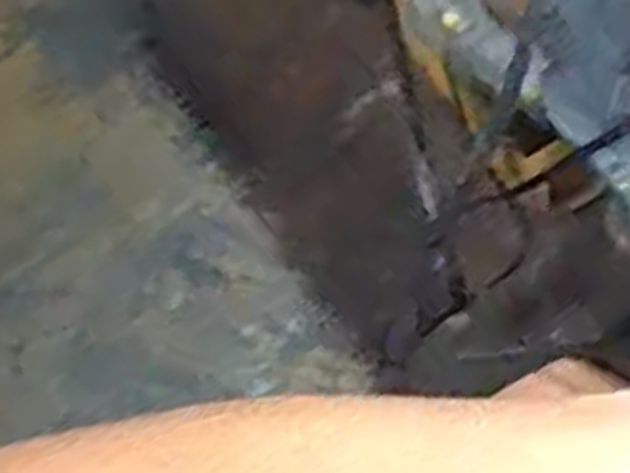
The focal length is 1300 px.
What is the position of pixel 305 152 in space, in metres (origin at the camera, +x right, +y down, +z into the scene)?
(-0.008, -0.081, 1.268)

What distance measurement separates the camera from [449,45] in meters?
0.590

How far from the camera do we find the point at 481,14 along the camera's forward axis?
1.896ft

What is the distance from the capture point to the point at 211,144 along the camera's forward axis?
1315mm

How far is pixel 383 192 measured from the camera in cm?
125.8

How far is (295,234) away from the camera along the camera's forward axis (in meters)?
1.282

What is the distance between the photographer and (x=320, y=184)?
1270mm

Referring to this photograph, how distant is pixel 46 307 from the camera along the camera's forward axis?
1305mm

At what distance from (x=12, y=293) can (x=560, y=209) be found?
530 millimetres

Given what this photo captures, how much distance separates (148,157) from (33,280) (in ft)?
0.523

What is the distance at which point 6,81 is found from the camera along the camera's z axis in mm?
1476

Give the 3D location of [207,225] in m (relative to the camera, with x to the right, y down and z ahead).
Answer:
(-0.100, -0.011, 1.287)

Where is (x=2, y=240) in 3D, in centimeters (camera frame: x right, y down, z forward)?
(-30.4, 0.3, 137.1)

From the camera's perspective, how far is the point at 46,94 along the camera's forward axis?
4.780 feet
